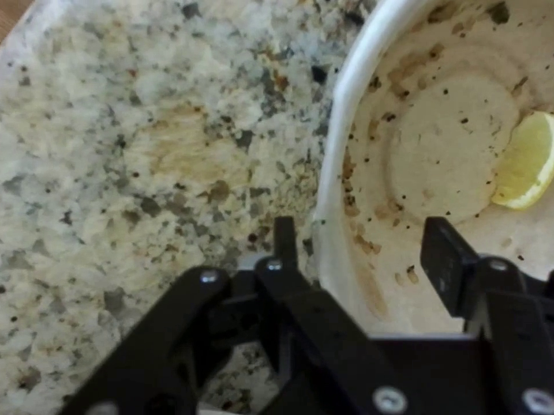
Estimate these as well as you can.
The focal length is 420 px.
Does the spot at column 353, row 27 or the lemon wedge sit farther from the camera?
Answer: The lemon wedge is further.
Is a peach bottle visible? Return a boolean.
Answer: False
